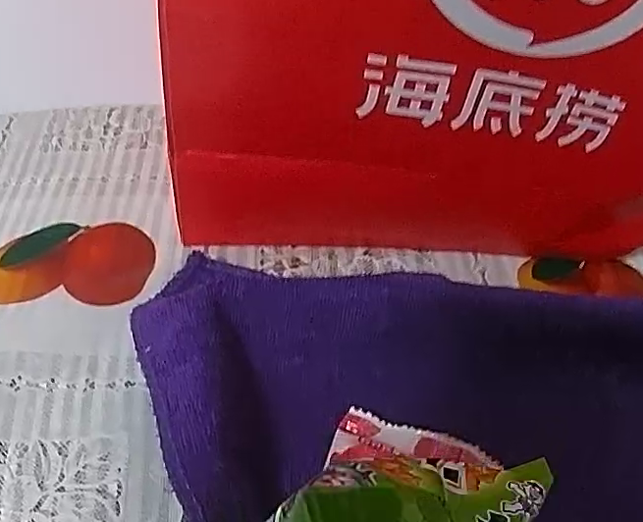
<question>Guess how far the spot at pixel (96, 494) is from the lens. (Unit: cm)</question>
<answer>18.0 cm</answer>
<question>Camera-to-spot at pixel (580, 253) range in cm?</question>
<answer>27.4 cm</answer>
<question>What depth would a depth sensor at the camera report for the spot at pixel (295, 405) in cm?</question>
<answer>19.9 cm</answer>
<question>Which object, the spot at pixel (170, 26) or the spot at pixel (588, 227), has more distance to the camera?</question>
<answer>the spot at pixel (588, 227)</answer>
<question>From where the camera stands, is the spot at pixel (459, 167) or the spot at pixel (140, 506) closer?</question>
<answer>the spot at pixel (140, 506)</answer>
